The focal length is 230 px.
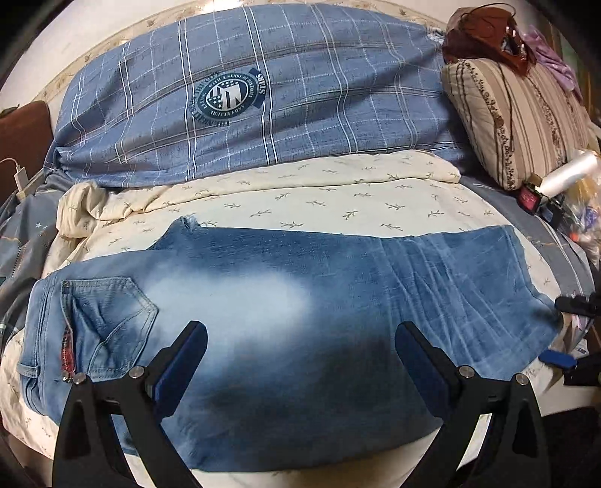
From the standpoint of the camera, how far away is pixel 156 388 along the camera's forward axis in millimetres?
58

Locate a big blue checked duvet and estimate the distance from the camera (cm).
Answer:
(263,94), 37.5 cm

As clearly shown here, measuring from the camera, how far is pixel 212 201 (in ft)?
1.092

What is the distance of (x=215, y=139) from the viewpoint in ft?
1.263

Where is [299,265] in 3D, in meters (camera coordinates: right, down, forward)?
(0.001, 0.007, 0.207)

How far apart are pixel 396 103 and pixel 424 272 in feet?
1.410

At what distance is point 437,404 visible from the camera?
0.061 metres

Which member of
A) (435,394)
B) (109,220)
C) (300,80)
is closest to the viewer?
(435,394)

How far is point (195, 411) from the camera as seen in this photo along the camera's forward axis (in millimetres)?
123

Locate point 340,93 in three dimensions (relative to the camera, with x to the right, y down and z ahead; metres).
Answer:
(0.083, -0.333, 0.375)

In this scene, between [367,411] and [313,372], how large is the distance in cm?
4.7

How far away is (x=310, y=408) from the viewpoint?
12.7 cm

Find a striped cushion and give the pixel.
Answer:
[518,120]

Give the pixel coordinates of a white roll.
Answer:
(567, 173)

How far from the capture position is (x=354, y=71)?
0.361m

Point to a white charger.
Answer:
(21,176)

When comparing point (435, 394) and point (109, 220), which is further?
point (109, 220)

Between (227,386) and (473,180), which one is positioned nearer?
(227,386)

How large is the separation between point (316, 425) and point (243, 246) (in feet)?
0.559

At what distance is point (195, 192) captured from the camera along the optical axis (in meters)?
0.356

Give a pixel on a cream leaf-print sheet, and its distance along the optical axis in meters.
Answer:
[338,195], 0.315 meters
